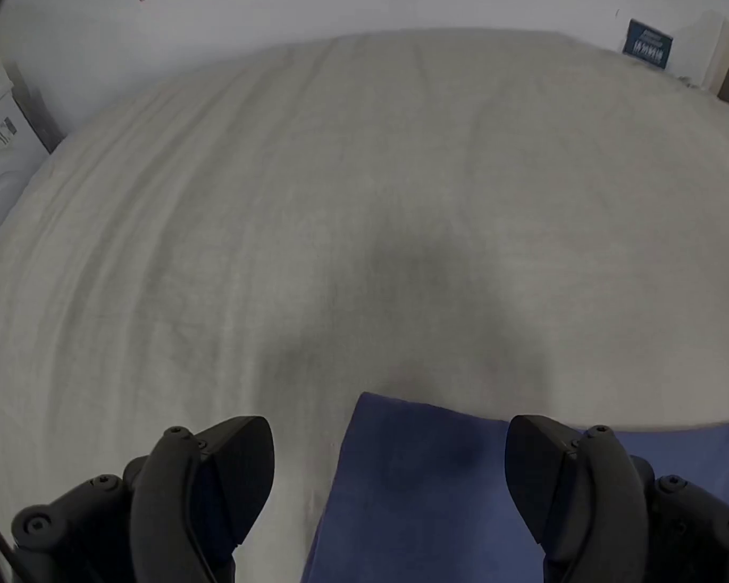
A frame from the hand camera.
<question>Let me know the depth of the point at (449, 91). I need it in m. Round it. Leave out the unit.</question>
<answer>0.26</answer>
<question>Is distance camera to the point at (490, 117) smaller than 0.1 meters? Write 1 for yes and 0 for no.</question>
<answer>0</answer>
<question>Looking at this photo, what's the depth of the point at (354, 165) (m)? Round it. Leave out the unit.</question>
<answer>0.21</answer>
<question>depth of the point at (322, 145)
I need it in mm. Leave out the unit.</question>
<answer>232</answer>
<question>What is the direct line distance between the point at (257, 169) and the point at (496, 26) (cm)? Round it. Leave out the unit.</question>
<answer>67</answer>
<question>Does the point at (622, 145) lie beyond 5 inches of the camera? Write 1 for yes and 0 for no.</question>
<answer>1</answer>
